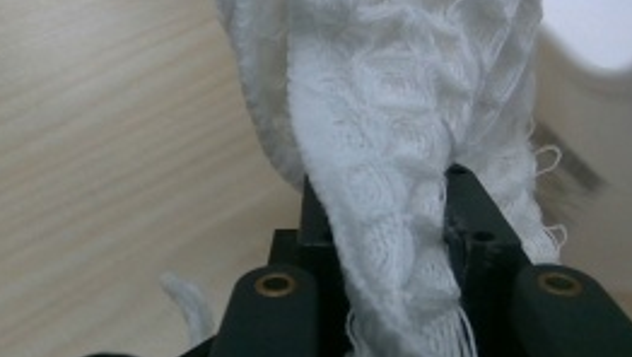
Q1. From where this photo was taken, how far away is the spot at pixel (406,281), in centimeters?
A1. Close to 7.8 cm.

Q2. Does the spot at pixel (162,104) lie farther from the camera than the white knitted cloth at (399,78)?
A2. yep

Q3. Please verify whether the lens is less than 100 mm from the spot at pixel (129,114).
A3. nope

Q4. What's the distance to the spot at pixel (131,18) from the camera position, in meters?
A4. About 0.250 m from the camera.

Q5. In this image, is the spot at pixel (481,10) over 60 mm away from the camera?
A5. yep

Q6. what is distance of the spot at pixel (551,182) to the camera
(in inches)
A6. Roughly 8.1 in from the viewpoint.

